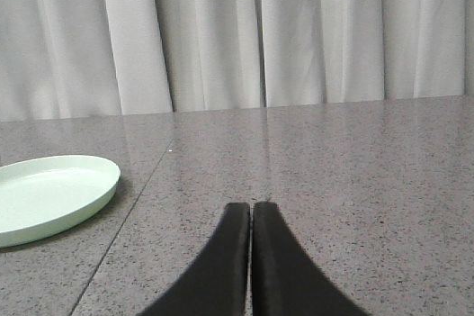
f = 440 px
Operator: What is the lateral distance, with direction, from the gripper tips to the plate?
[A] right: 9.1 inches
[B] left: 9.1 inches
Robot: [B]
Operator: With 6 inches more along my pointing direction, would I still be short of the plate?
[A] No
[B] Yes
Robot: [B]
